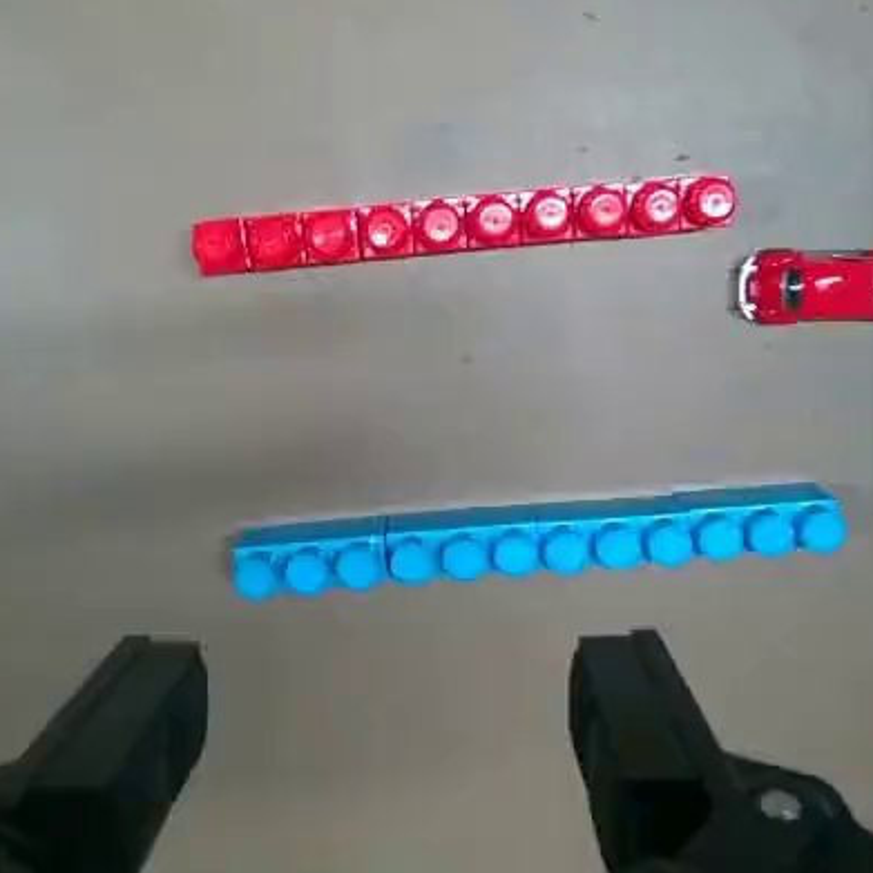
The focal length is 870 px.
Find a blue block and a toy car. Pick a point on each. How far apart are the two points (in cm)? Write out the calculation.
Blue block: pixel (302, 557), depth ≈ 52.0 cm
Toy car: pixel (784, 284), depth ≈ 51.9 cm
Difference across the image ≈ 33.3 cm
Depth difference = 52.0 − 51.9 = 0.1 cm
Straight-line distance = √(difference across the image² + depth difference²) = √(33.3² + 0.1²) = 33.3 cm
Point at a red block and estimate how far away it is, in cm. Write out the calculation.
Pixel: (219, 248)
Edges: (214, 220), (223, 272)
Size in the image = √((223 − 214)² + (272 − 220)²) = 53 px
Real size ≈ 3.0 cm
Distance = focal length × real size / size in the image = 870 × 3.0 / 53 = 49.2 cm
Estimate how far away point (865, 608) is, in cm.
58.5
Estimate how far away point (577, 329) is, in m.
0.549
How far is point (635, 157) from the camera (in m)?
0.531
